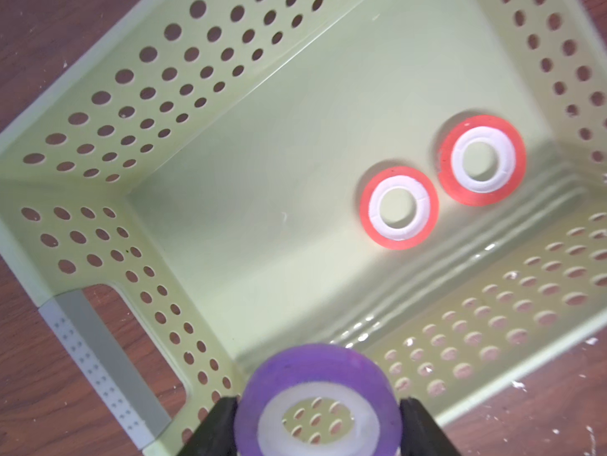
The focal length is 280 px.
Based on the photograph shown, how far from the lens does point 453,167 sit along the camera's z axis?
184 millimetres

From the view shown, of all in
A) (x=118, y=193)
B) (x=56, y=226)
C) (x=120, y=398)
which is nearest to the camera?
(x=120, y=398)

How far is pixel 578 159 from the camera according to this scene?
176 mm

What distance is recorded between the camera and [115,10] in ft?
0.709

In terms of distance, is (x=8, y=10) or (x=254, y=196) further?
(x=8, y=10)

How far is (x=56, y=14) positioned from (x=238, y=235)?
19.7 centimetres

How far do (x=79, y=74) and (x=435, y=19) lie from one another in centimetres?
20.4

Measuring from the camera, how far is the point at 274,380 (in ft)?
0.262

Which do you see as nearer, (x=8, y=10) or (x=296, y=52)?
(x=296, y=52)

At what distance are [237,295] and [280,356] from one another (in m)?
0.133

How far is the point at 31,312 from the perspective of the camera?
0.233m

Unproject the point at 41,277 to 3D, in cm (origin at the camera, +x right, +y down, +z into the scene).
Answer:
(-12.0, 2.1, 13.7)

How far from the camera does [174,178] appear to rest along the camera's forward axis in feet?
0.690

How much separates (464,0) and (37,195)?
27.6 cm

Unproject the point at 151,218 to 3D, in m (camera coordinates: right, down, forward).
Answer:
(-0.109, -0.006, 0.213)

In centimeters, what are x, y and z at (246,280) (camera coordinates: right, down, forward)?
(-4.1, 3.7, 20.9)

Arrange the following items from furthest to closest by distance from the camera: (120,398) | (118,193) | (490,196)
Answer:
(118,193), (490,196), (120,398)

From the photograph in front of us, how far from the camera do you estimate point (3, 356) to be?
0.237m

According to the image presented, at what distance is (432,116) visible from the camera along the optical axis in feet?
0.628

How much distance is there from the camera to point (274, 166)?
0.203 meters

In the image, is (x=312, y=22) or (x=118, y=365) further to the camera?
(x=312, y=22)

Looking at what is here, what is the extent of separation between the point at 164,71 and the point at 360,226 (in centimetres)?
14.2

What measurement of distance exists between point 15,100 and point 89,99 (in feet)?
0.479
